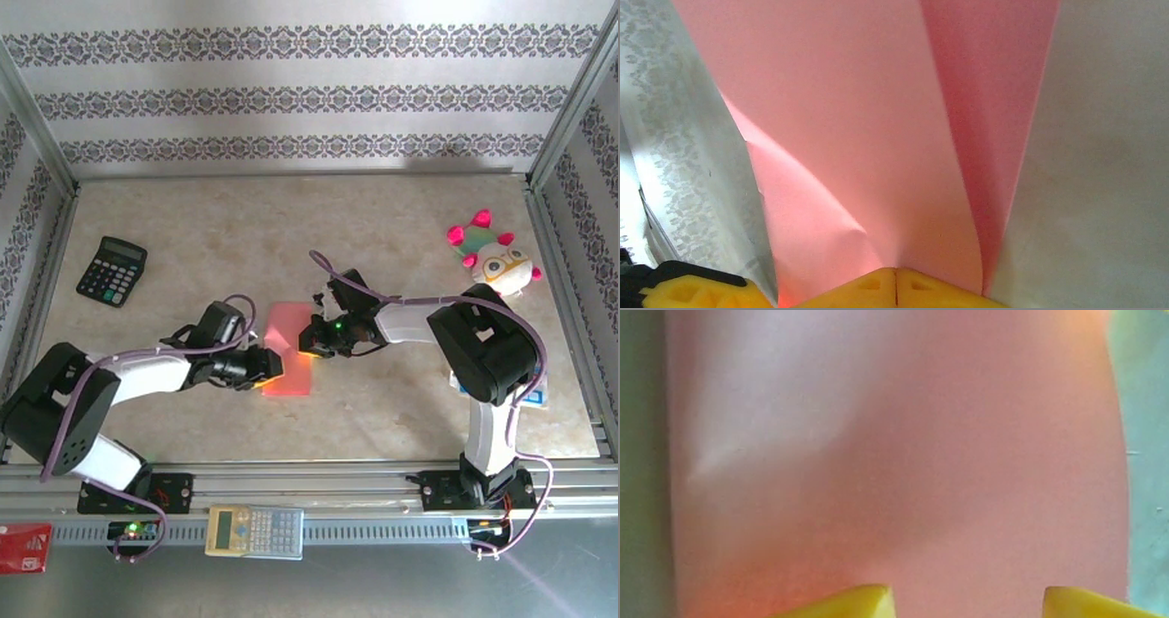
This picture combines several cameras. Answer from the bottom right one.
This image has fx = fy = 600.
1. How far the fingers are from the creased paper @ (883, 379)?
~4.0 centimetres
